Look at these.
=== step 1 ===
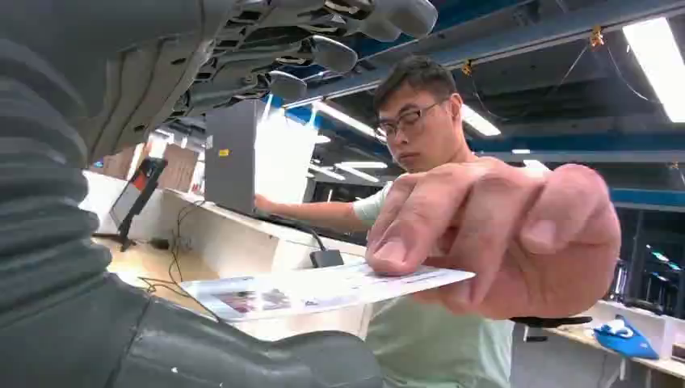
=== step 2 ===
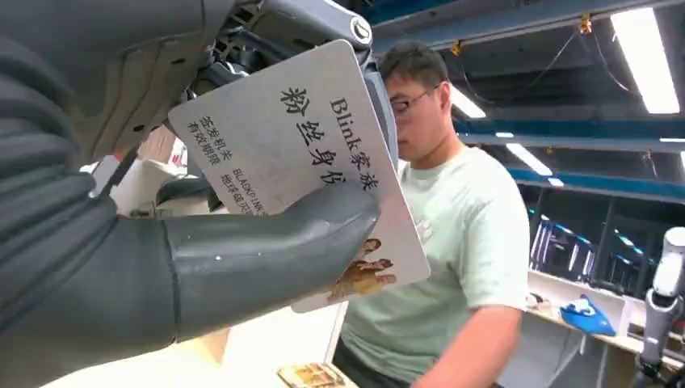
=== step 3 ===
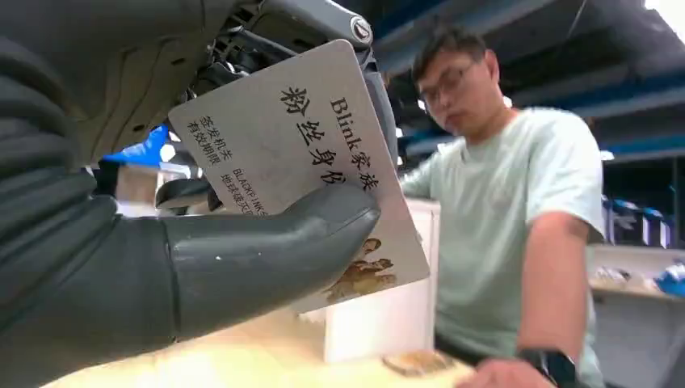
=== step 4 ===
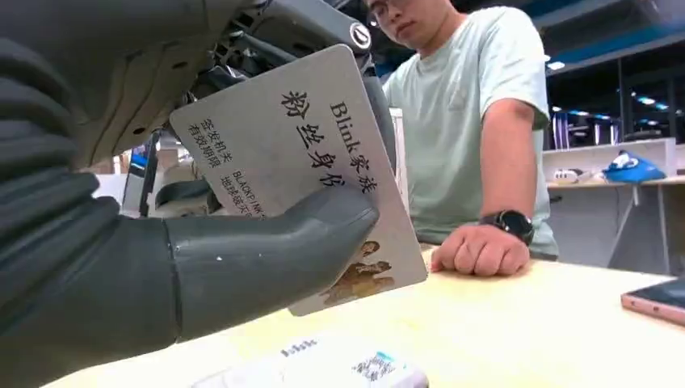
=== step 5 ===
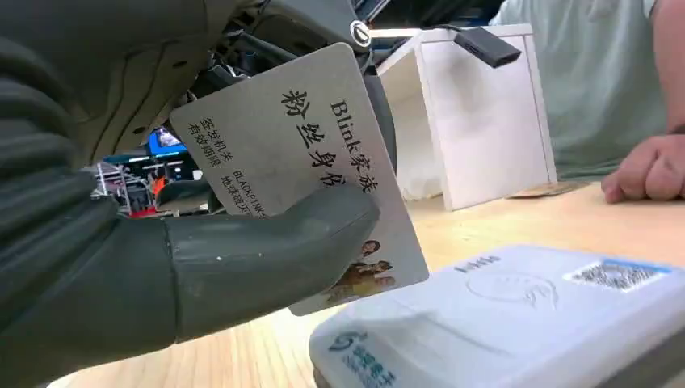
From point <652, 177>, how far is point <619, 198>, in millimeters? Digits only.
42
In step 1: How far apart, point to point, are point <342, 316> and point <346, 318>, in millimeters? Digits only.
9
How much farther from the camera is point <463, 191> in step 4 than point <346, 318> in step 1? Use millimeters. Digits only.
179
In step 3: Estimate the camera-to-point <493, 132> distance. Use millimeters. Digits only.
726
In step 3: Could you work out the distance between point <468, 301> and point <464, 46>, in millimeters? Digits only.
510
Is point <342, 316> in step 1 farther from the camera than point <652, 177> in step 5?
yes
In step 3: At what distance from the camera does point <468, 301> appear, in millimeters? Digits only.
720
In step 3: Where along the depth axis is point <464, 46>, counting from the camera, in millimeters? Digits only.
675
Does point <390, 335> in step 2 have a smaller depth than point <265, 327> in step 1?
no
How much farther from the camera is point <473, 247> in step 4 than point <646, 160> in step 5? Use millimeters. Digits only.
96
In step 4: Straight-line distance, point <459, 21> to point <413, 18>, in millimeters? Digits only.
109
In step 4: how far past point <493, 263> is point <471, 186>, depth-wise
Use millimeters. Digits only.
348
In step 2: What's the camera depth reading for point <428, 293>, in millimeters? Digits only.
740
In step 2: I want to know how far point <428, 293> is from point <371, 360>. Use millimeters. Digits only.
222
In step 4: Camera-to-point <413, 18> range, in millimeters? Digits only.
712
